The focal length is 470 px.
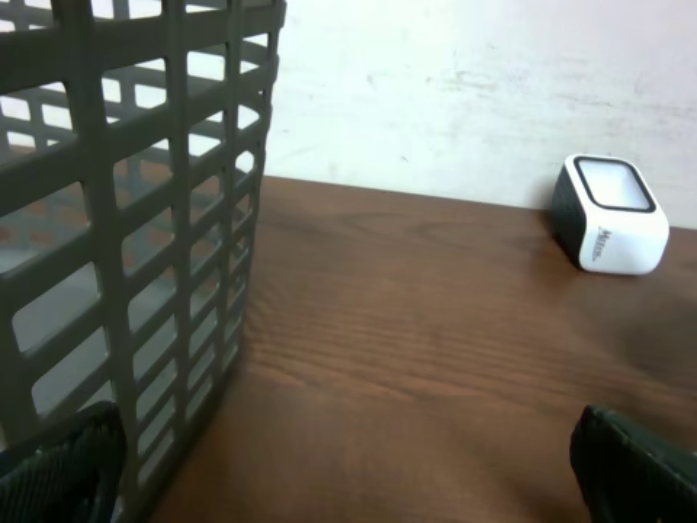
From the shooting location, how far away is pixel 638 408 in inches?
13.32

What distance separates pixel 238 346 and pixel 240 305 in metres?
0.039

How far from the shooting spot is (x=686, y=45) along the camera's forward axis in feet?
1.648

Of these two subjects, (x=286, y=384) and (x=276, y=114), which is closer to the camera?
(x=286, y=384)

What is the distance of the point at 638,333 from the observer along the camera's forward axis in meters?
0.414

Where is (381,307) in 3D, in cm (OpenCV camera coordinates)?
(2.8, 3.9, 40.5)

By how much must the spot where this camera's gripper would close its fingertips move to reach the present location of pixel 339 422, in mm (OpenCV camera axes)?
(-4, 68, 204)

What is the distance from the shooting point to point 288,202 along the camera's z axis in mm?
557

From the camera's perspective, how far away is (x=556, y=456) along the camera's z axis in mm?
295

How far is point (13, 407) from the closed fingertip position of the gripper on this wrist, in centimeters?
8.2

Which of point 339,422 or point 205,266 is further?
point 339,422

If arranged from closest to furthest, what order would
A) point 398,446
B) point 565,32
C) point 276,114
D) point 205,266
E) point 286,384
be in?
1. point 205,266
2. point 398,446
3. point 286,384
4. point 565,32
5. point 276,114

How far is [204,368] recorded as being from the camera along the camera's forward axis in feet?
0.807

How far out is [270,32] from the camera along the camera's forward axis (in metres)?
0.197

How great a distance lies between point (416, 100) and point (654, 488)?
1.772 ft

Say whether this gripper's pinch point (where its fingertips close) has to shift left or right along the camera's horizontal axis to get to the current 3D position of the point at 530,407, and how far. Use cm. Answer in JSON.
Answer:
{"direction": "right", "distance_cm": 12.8}

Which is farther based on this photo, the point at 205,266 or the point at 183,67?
the point at 205,266

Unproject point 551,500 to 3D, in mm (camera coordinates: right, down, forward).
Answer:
(116, 137, 269)

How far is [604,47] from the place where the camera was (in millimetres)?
511

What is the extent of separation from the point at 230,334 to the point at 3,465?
205mm

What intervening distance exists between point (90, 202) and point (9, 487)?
0.072 m

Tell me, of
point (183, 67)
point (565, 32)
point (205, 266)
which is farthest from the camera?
point (565, 32)

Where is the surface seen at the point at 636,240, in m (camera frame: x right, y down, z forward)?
(0.282, -0.021, 0.462)

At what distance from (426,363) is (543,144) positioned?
1.173 feet

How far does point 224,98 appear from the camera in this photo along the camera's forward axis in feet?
0.570

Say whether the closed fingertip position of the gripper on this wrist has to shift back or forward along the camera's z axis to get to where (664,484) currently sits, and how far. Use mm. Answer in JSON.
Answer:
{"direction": "back", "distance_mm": 26}

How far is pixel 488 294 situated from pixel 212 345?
27.3cm
